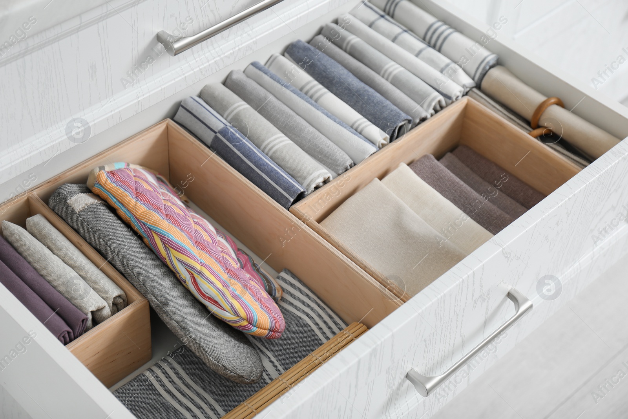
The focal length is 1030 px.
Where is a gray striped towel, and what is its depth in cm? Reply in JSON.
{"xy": [267, 137], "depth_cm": 113.8}
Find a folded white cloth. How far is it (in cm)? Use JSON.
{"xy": [392, 237], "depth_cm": 110.4}
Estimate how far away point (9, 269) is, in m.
0.993
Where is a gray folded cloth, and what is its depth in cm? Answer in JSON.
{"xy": [157, 285], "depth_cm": 99.1}
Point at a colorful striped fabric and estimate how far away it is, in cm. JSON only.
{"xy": [187, 247], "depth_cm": 99.5}
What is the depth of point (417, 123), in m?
1.209
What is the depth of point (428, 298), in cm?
91.2
